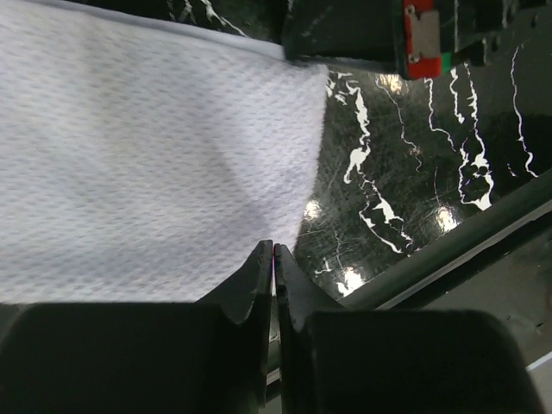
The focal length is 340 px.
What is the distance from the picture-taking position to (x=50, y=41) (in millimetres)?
131

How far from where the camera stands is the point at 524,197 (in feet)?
0.72

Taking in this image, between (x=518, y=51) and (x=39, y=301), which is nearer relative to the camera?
(x=39, y=301)

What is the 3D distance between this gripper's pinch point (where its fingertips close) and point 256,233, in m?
0.03

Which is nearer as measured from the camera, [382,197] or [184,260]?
[184,260]

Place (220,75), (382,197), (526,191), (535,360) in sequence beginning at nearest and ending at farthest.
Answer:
(220,75) < (382,197) < (526,191) < (535,360)

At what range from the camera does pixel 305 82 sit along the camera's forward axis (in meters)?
0.16

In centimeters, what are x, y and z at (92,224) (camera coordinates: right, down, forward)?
(-8.6, 0.7, 15.6)

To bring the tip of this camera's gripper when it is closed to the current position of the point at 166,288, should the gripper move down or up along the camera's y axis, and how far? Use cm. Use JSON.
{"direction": "down", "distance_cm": 2.0}

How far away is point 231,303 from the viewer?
0.08 metres

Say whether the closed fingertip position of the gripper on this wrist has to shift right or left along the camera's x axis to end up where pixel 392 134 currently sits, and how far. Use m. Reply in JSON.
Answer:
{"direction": "right", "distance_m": 0.065}

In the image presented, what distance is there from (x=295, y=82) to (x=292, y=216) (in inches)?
2.71

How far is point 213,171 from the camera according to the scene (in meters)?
0.16

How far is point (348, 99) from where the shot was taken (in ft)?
0.57

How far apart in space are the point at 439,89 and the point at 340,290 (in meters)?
0.13

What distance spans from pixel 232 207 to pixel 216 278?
0.127 feet

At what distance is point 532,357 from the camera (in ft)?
0.90

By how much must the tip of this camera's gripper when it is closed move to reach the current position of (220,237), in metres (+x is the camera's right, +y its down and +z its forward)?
(-0.028, -0.005, 0.025)

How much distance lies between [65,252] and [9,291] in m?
0.03

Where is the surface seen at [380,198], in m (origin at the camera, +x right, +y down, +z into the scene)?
(0.061, -0.007, 0.197)

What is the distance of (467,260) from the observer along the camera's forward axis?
0.760 feet

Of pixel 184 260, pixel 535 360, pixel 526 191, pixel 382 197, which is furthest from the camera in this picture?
pixel 535 360

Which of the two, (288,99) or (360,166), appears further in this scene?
(360,166)

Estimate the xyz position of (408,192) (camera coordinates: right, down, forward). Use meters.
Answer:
(0.078, -0.010, 0.200)

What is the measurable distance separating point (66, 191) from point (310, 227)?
0.12 metres

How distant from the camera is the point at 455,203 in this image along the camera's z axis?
0.21 meters

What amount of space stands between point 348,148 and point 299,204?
40 millimetres
